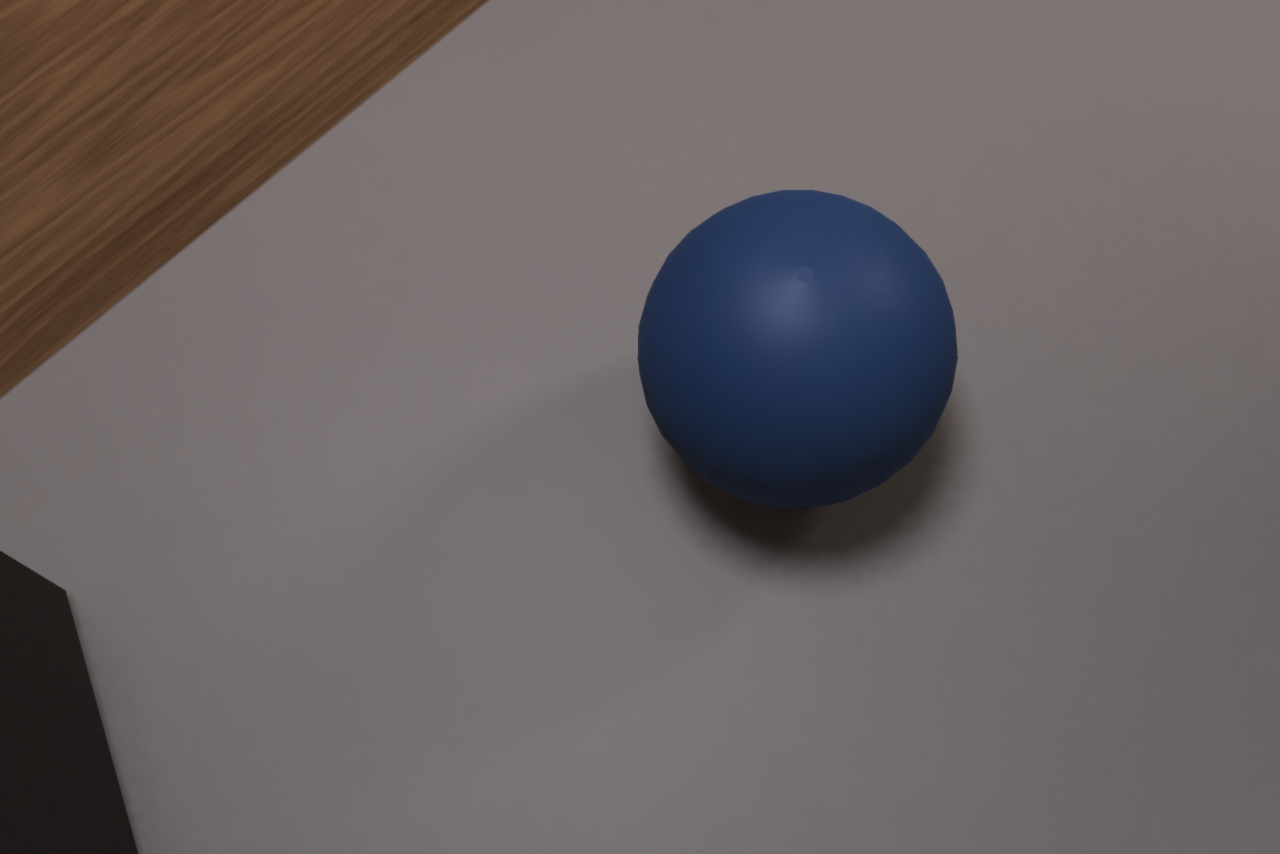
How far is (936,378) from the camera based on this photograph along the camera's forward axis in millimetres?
270

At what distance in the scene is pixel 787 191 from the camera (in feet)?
0.923

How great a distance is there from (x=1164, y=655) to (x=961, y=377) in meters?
0.076

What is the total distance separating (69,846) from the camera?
25.6cm

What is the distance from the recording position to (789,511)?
311 millimetres

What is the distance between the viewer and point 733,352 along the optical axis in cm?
26.0

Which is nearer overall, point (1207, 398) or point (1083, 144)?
point (1207, 398)

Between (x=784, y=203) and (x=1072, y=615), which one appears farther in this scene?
(x=1072, y=615)

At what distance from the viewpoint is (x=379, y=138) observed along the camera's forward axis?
35.5cm

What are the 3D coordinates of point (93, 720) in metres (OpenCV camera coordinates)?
(-0.117, 0.063, 0.295)

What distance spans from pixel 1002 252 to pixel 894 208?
0.028 metres

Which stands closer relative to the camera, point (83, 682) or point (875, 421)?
point (875, 421)

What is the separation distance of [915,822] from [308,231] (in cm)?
20.2

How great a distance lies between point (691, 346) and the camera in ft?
0.871

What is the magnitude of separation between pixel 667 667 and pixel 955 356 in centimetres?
9.1

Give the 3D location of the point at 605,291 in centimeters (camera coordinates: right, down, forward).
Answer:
(-0.8, -3.3, 33.5)

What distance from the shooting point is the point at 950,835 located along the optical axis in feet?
0.930
